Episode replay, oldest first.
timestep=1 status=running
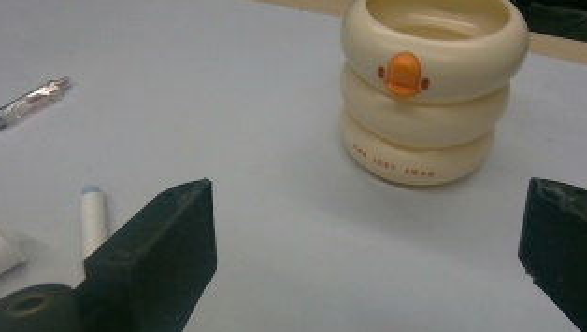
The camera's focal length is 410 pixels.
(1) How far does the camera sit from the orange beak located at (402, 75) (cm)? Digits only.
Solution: 19.4
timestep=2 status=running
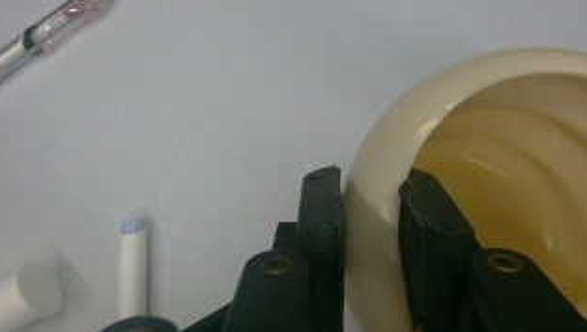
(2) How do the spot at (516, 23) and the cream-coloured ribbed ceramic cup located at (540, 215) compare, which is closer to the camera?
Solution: cream-coloured ribbed ceramic cup located at (540, 215)
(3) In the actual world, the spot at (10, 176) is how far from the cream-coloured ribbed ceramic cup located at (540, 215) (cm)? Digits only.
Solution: 26.0
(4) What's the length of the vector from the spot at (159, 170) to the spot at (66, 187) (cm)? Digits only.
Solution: 5.0
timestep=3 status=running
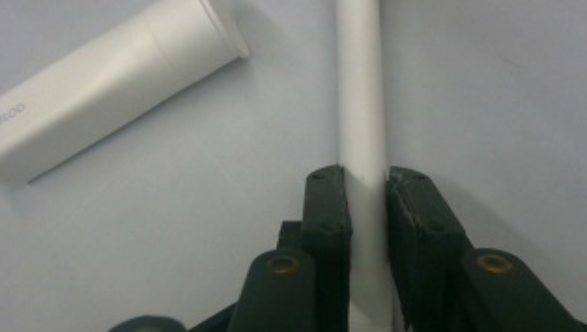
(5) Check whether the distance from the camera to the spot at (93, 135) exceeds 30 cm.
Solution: No
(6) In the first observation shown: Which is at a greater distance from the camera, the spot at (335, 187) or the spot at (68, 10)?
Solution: spot at (68, 10)
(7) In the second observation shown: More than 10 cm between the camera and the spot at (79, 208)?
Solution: Yes
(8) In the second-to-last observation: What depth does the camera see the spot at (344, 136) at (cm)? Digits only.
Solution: 21.3
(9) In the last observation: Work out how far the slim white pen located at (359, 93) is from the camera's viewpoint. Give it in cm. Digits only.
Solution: 9.0
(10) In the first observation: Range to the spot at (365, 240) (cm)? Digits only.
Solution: 23.0
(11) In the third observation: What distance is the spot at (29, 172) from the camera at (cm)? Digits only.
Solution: 13.4
